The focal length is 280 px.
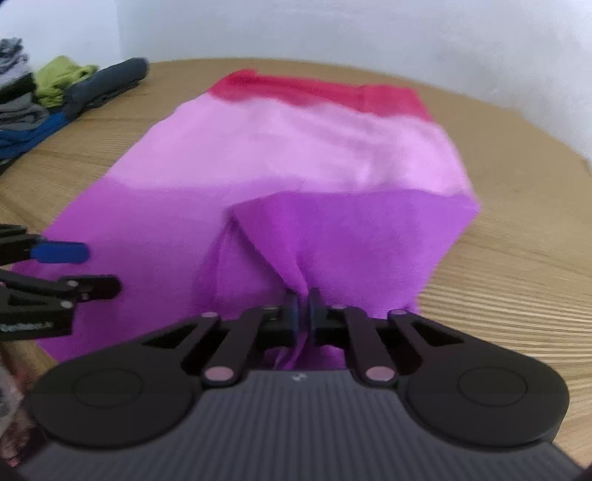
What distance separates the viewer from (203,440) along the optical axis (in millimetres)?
41

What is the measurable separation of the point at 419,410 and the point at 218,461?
42 millimetres

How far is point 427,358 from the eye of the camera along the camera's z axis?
0.214 feet

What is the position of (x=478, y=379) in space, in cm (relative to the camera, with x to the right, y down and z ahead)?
(4.5, 3.1, 5.4)

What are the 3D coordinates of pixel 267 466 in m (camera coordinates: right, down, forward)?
(-0.006, 0.035, 0.036)

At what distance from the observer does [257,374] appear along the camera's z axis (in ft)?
0.204

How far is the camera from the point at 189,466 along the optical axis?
33 millimetres

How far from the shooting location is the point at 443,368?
60mm

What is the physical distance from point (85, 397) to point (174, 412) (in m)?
0.025

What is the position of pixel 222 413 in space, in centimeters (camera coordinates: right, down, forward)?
(-1.6, 3.2, 4.8)

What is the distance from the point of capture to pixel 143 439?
0.037 metres

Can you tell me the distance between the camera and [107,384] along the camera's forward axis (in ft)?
0.162

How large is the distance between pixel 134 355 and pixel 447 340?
0.095 m

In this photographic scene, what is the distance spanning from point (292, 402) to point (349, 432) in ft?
0.048

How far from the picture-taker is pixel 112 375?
5.3cm

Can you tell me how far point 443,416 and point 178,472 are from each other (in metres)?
0.052

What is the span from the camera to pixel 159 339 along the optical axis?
76mm

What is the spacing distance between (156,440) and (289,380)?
0.034m
